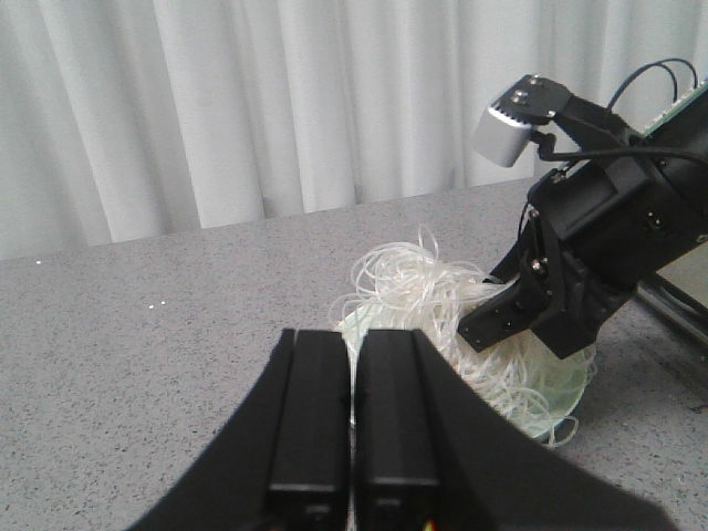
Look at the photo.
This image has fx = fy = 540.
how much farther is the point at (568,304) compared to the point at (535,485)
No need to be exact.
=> 20 cm.
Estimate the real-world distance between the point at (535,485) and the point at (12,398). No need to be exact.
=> 48 cm.
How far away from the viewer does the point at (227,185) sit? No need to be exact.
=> 71 cm.
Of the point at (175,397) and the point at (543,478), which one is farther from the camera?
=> The point at (175,397).
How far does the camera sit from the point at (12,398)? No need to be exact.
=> 43 cm.
